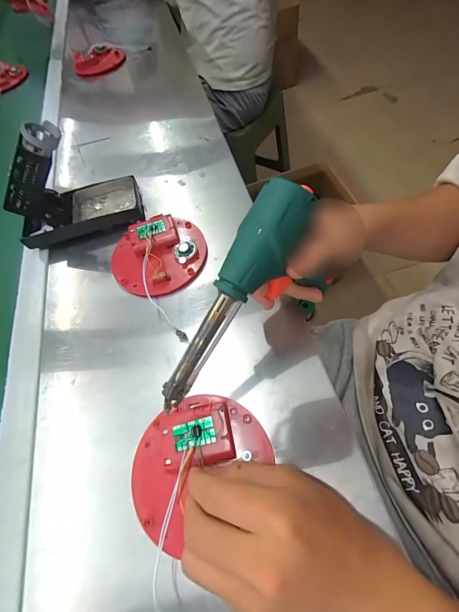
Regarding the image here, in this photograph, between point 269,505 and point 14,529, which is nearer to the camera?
point 269,505

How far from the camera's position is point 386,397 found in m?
0.330

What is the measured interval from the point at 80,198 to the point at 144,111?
0.624 meters

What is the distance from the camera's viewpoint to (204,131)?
1015mm

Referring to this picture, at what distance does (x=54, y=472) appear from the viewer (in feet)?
0.892

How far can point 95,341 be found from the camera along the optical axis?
32.2 cm

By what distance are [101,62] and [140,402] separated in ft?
2.804

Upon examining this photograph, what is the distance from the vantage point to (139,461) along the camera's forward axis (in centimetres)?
25.9

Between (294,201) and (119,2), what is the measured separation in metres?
1.413

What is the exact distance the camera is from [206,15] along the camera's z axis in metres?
0.812

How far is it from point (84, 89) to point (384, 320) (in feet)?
3.088

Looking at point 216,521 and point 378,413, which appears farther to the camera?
point 378,413

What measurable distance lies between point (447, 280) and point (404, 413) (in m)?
0.191

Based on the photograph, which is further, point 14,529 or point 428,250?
point 428,250

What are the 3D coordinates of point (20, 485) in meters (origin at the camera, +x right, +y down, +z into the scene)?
(-0.195, 0.168, 0.269)

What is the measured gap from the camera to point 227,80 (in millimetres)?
867

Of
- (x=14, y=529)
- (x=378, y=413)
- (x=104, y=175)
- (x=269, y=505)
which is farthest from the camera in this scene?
(x=104, y=175)

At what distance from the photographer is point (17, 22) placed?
902 mm

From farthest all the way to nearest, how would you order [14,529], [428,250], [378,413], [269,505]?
[428,250]
[378,413]
[14,529]
[269,505]

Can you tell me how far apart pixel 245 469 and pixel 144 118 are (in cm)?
104.4

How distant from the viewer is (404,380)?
33.1 cm

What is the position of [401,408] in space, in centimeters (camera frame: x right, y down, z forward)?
(19.0, 11.3, 31.8)

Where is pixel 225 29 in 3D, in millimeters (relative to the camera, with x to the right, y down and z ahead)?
(-10, -756, 788)
